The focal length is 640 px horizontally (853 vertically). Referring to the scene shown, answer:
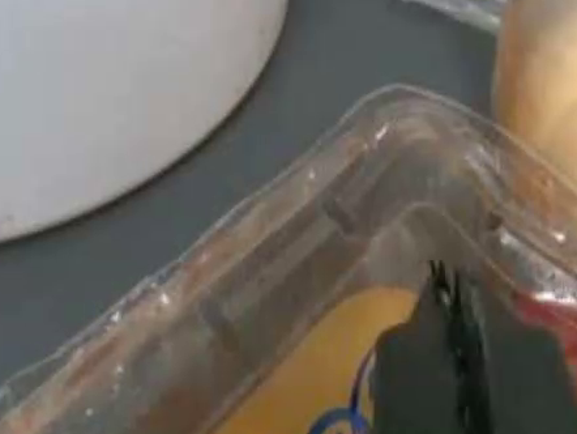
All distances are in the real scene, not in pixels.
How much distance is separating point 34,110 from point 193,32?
0.044 m

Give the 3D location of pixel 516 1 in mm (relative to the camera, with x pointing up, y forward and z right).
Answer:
(44, 171, 62)

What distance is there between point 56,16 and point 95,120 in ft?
0.082

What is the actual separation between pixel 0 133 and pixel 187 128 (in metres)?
0.050

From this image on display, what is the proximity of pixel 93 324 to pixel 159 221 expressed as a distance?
0.032 metres

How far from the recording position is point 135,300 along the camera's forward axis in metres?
0.164

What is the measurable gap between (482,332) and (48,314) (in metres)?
0.105

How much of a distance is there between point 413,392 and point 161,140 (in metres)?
0.111

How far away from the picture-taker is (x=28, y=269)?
173mm

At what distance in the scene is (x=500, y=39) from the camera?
175 millimetres

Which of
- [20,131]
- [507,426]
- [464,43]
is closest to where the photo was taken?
[507,426]

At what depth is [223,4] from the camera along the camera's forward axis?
0.191 m

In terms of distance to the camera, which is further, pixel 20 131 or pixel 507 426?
pixel 20 131

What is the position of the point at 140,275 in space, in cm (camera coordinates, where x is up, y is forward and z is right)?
(-1.2, 17.2, -3.7)

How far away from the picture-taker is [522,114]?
159 mm

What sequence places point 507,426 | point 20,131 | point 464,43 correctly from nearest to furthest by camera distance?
1. point 507,426
2. point 20,131
3. point 464,43

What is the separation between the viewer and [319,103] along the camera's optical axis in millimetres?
208

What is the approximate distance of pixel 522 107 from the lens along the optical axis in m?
0.159

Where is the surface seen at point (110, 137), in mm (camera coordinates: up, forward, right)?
(15, 182, -46)

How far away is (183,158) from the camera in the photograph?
0.659 feet

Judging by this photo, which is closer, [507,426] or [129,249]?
[507,426]

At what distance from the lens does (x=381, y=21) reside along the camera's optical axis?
0.232 meters
